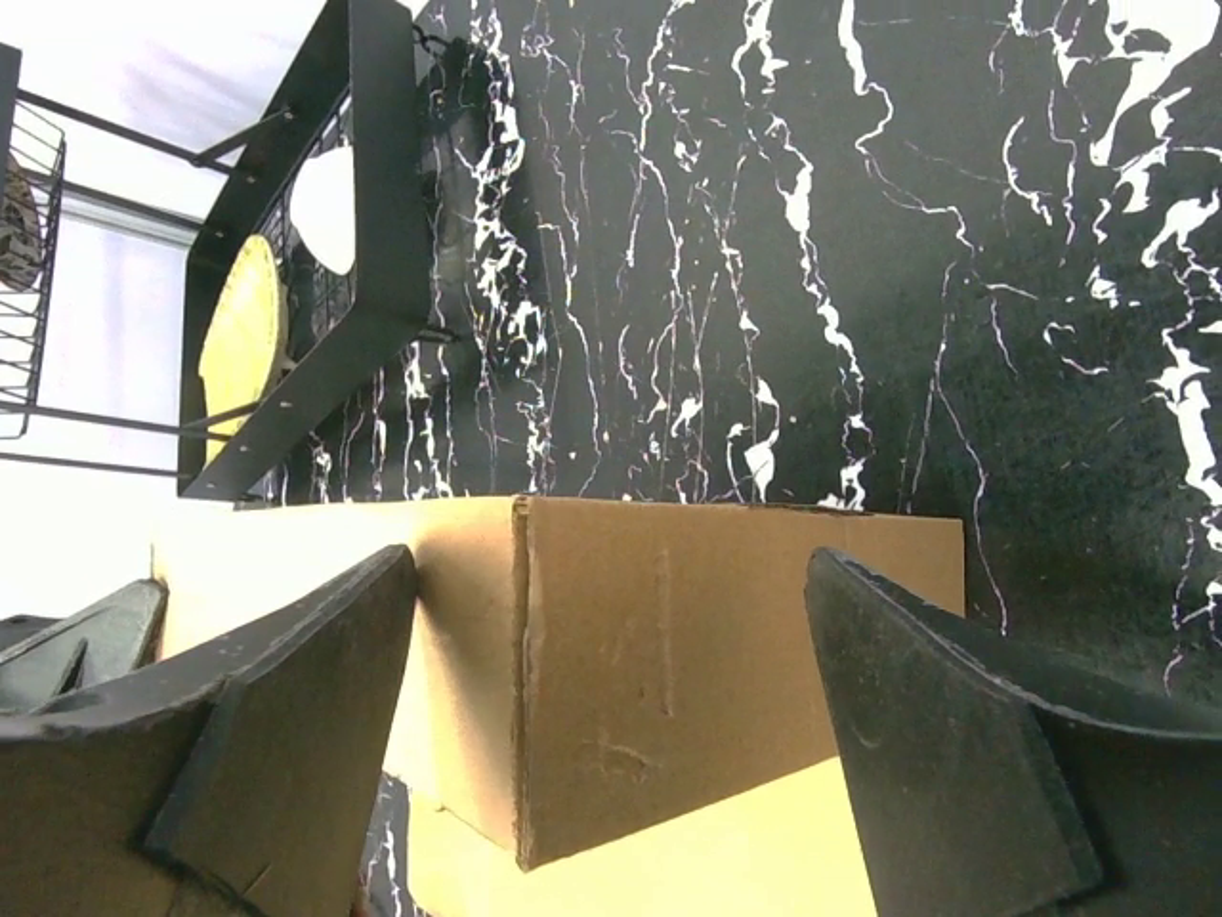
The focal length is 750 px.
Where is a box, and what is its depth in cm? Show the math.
Location: (613, 677)
Edges: (559, 499), (559, 856)
Span in the image = 856 - 499 = 357 px
Actual span ~ 6.0 cm
Depth = focal length * actual span / span in the image = 750 * 6.0 / 357 = 12.6 cm
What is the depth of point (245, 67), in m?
0.658
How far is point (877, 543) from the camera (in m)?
0.207
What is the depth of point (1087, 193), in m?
0.231
